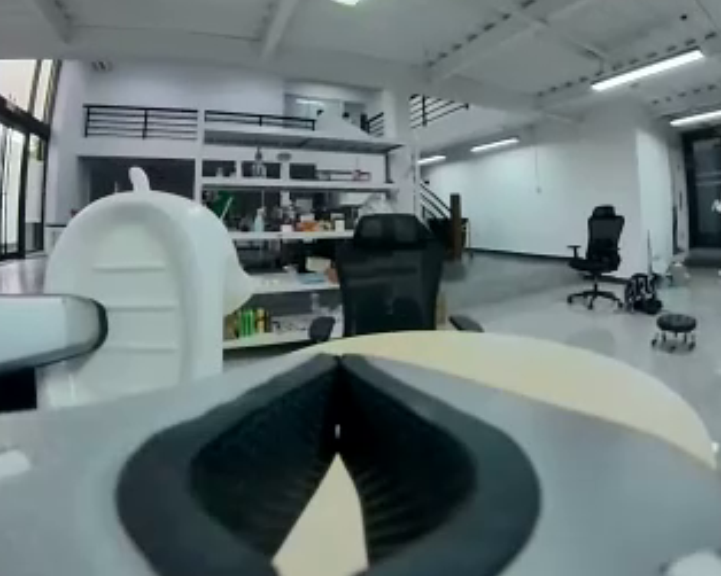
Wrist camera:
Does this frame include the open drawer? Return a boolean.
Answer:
false
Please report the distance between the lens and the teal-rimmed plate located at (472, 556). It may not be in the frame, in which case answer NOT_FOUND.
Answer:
NOT_FOUND
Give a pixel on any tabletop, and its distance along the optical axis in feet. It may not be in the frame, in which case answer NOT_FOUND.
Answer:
(588, 388), 2.5 ft
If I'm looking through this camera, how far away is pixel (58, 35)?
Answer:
5.6 ft
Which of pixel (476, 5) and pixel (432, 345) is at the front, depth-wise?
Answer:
pixel (432, 345)
